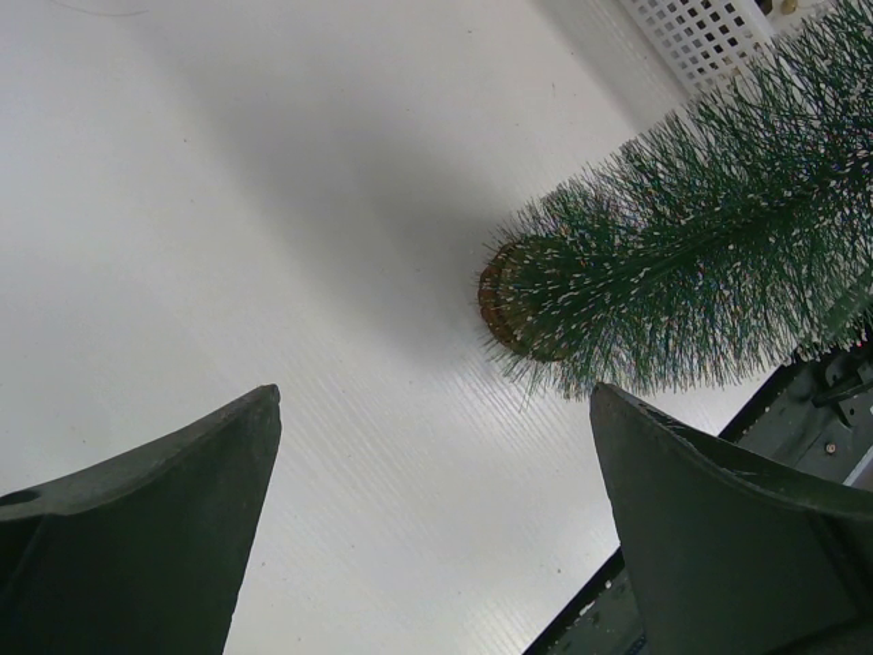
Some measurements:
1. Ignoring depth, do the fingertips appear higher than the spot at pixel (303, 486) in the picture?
Yes.
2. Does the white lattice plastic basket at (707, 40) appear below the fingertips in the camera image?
No.
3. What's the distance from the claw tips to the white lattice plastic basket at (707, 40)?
36.2 cm in a straight line.
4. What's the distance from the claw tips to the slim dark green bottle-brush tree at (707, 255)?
13.3 cm in a straight line.
